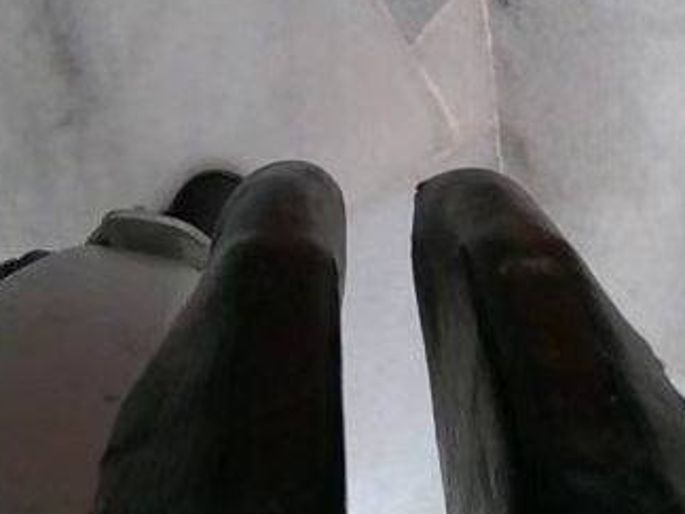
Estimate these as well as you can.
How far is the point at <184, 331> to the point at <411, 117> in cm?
56.1 cm

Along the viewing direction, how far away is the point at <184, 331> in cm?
7.1 cm

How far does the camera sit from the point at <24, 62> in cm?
60.0 cm

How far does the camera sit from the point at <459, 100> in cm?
61.6 cm

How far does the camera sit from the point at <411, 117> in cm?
61.8 cm

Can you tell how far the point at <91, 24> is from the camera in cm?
59.6 cm

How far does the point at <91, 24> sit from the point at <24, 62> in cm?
5.7 cm

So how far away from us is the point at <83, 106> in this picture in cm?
60.9 cm

